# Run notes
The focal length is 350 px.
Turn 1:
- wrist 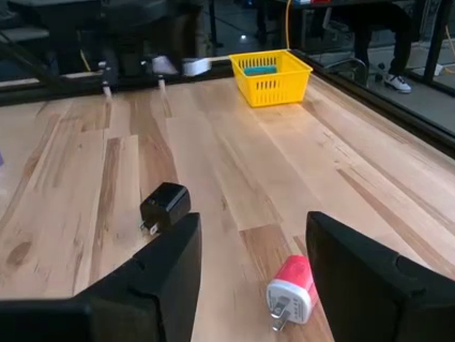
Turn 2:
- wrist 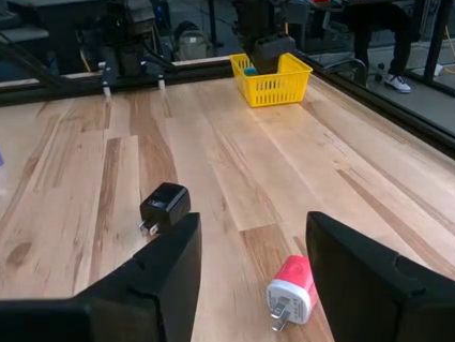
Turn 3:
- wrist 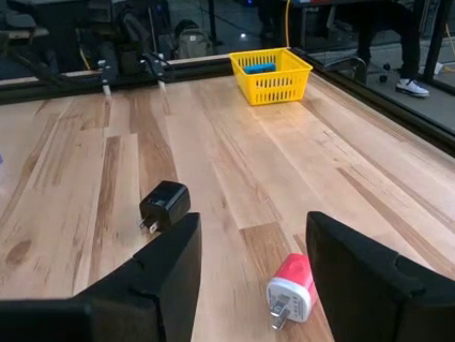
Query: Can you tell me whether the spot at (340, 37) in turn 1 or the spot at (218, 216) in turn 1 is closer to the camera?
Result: the spot at (218, 216) in turn 1
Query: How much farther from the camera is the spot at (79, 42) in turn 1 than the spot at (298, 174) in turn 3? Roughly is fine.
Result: 74 cm
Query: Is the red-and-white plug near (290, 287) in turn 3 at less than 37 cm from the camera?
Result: yes
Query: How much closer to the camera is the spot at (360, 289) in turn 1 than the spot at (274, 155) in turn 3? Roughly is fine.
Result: 37 cm
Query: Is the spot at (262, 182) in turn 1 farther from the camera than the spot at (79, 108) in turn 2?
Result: no
